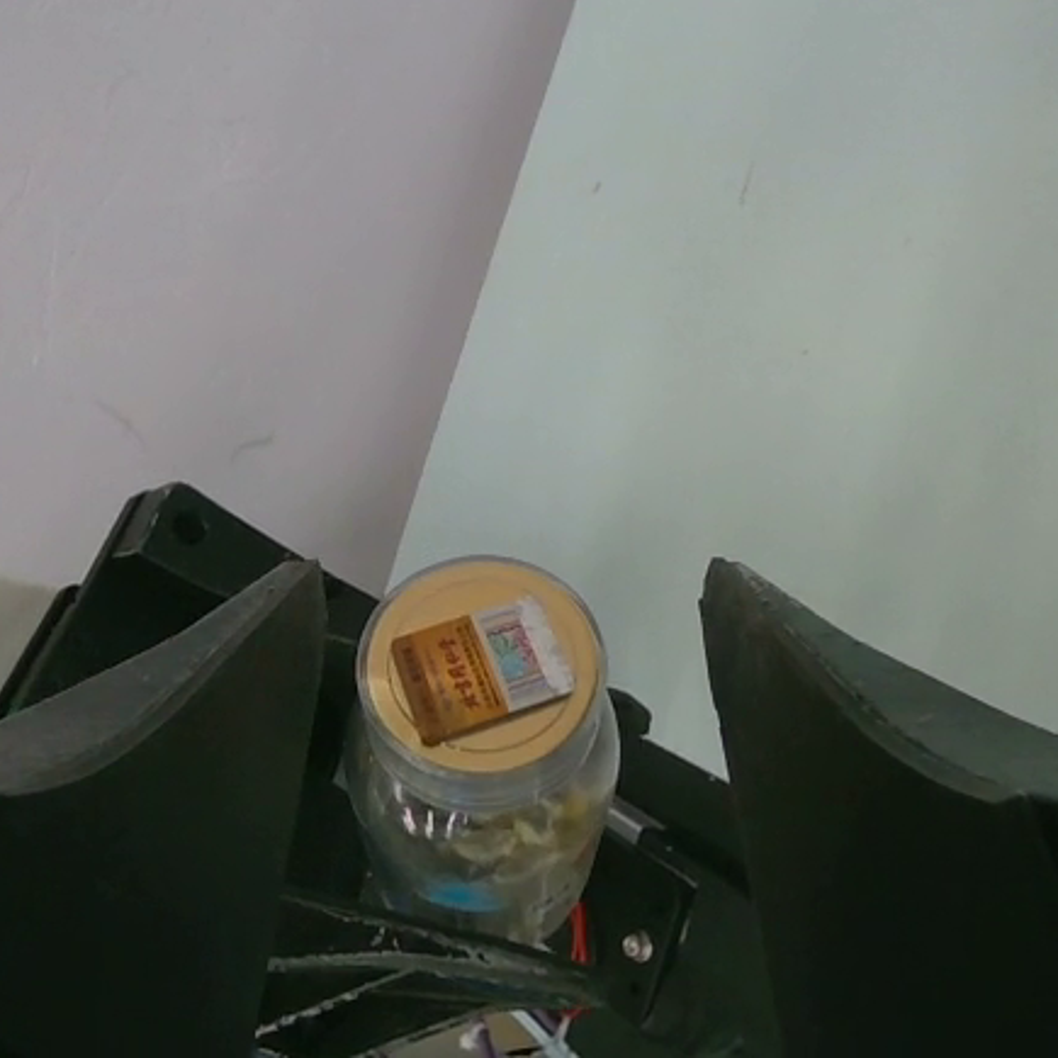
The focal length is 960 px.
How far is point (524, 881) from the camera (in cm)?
17.0
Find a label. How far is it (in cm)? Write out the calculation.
Location: (473, 670)
Opposite edges: (406, 695), (554, 639)
Apparent span = √((554 - 406)² + (695 - 639)²) = 158 px
Real span ≈ 2.5 cm
Distance from the camera = focal length × real span / apparent span = 960 × 2.5 / 158 = 15.2 cm
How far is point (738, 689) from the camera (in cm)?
13.1
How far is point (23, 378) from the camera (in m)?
0.619
